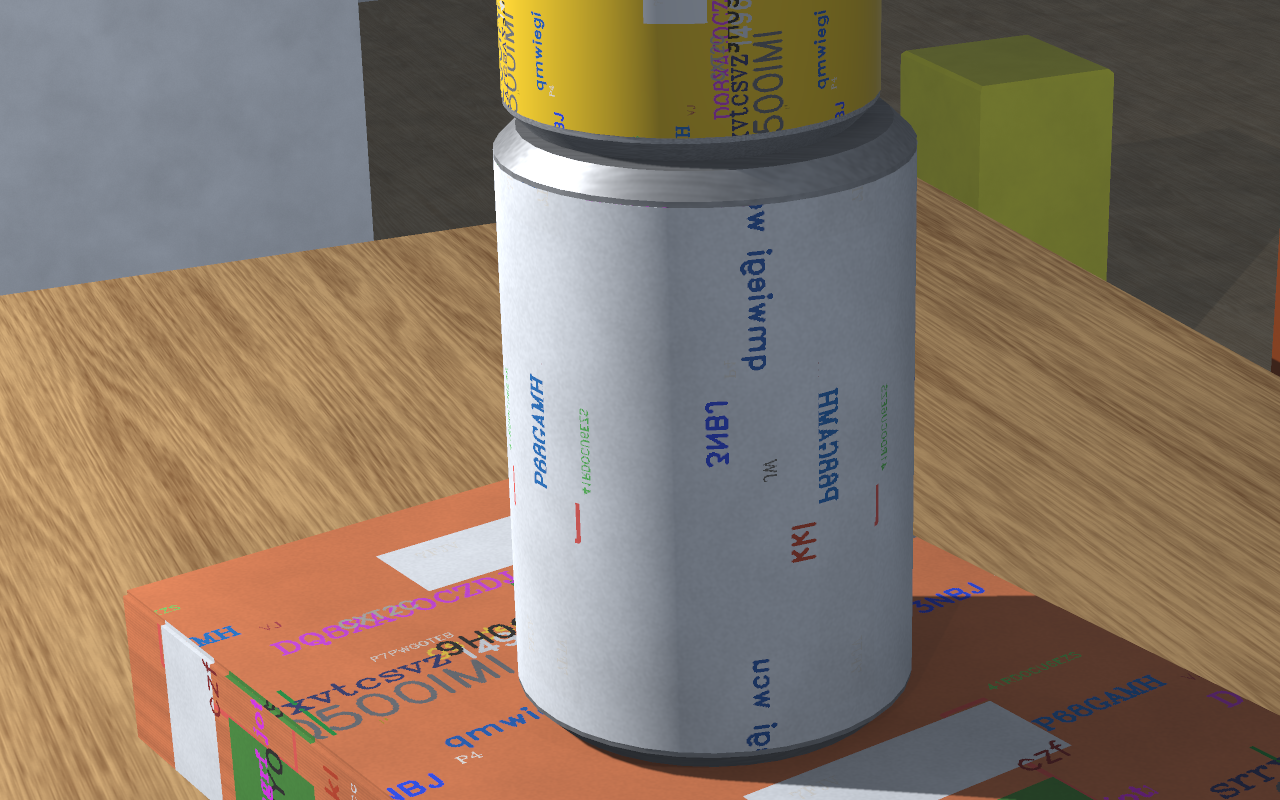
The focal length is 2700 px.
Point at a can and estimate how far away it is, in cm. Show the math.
Pixel: (711, 439)
Edges: (507, 446), (913, 426)
Span in the image = √((913 − 507)² + (446 − 426)²) = 406 px
Physical span ≈ 7.2 cm
Depth = focal length × physical span ÷ span in the image = 2700 × 7.2 ÷ 406 = 47.9 cm
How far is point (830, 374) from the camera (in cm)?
45.4
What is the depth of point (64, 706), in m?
0.581
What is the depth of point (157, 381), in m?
0.763
